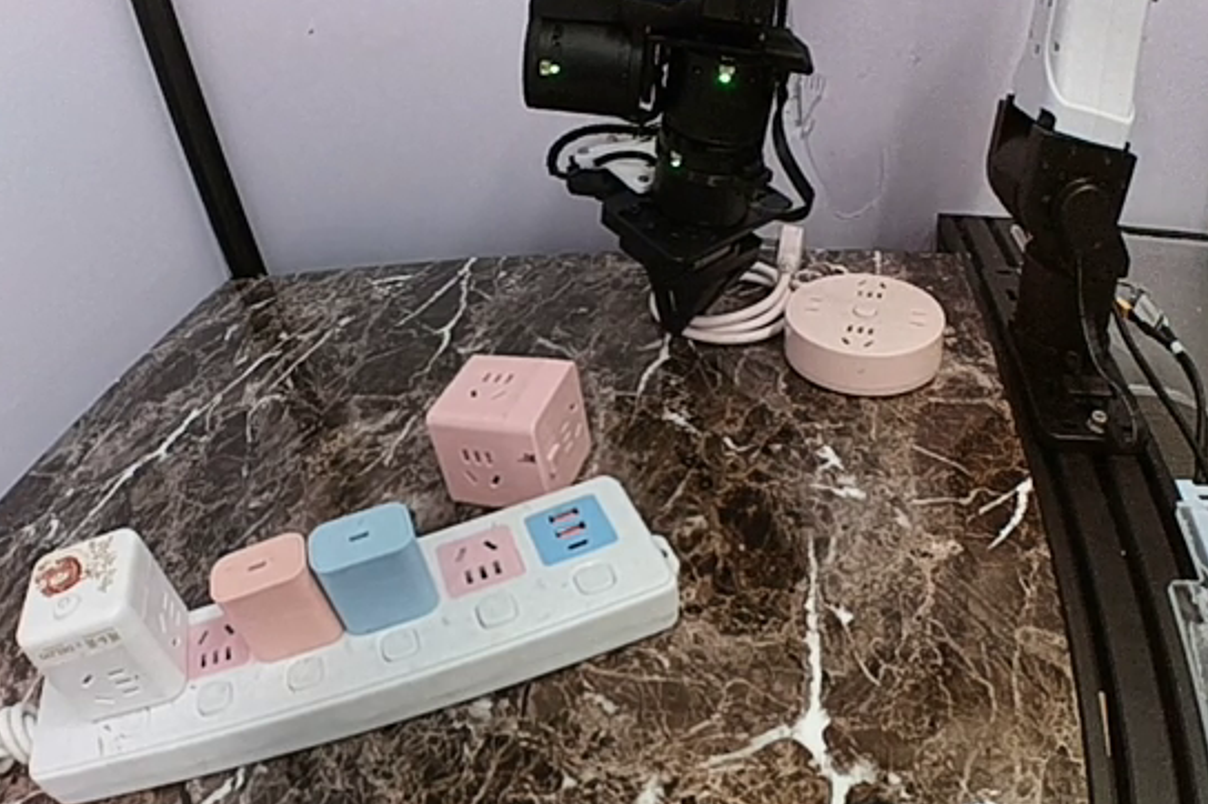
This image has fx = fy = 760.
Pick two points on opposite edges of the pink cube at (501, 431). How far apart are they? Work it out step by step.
Actual size ≈ 8.5 cm
Edge pixels: (429, 431), (589, 431)
Size in the image = 589 - 429 = 160 px
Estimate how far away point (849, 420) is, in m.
0.39
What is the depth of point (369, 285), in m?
0.66
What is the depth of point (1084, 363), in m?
0.36
